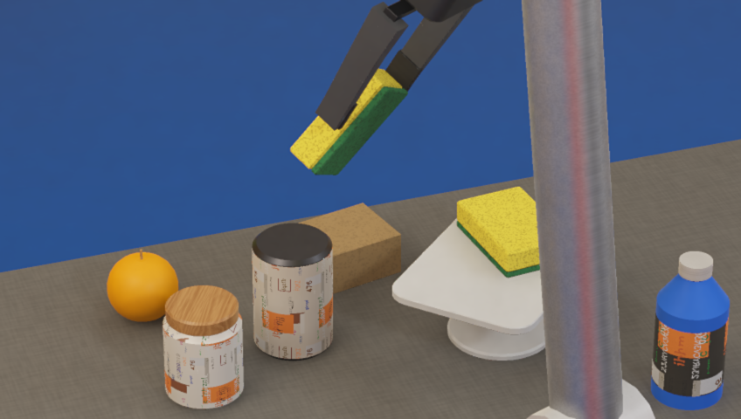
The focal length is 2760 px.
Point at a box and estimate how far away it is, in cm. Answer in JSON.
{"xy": [359, 246], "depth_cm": 265.2}
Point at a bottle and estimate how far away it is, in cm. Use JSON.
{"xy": [690, 337], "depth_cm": 245.5}
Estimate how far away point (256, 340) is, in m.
2.572
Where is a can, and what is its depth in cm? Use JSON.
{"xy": [293, 291], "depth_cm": 251.8}
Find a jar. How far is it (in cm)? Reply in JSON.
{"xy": [203, 347], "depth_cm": 245.1}
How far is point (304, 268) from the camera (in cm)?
250.7
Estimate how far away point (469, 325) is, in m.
2.600
